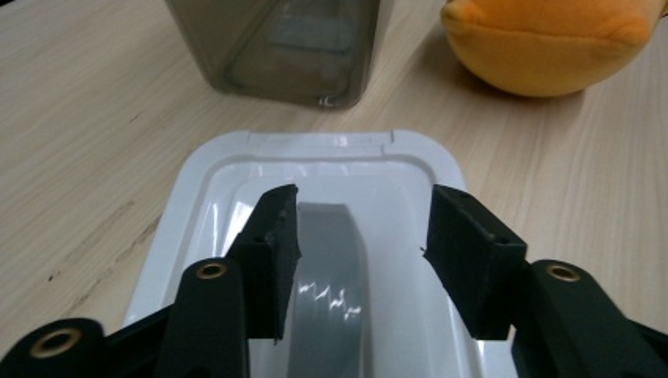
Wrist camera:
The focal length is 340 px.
> Could you figure out which of the white lid at pixel column 315, row 155 and the surface at column 66, row 93 is farther away?
a. the surface at column 66, row 93
b. the white lid at pixel column 315, row 155
a. the surface at column 66, row 93
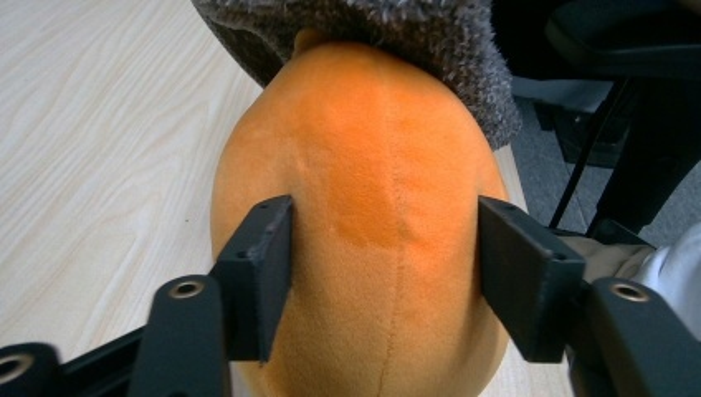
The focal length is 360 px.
> Could you figure out which of the surface at column 605, row 194 and the surface at column 402, row 111 is farther away?
a. the surface at column 402, row 111
b. the surface at column 605, row 194
b. the surface at column 605, row 194
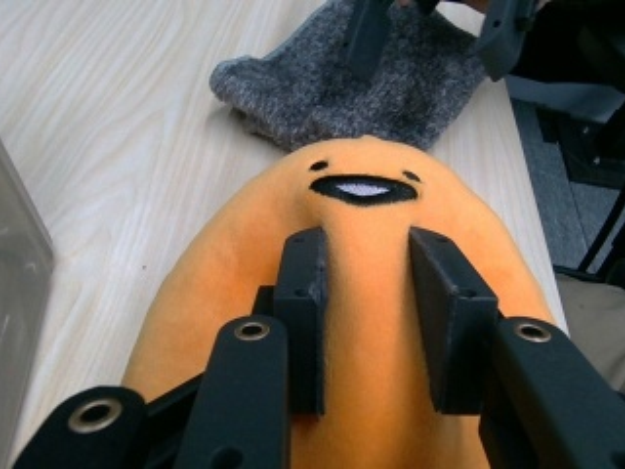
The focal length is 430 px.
> Could you figure out which of the orange plush toy at pixel column 354, row 323 and the surface at column 604, row 145 is farther away?
a. the orange plush toy at pixel column 354, row 323
b. the surface at column 604, row 145
b. the surface at column 604, row 145
